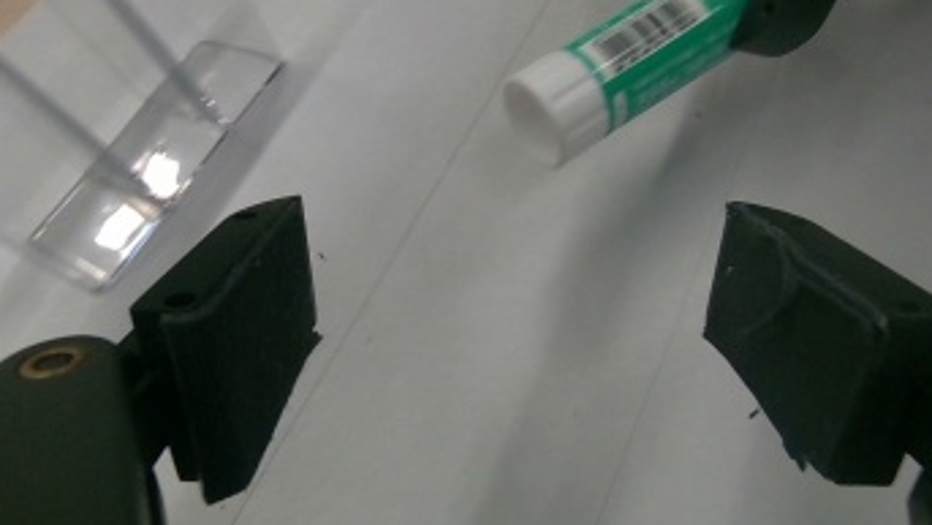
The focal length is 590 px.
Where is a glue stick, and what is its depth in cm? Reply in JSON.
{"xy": [599, 82], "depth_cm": 13.7}
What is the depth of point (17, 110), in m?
0.177
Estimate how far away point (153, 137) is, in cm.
22.0
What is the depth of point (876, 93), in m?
0.185
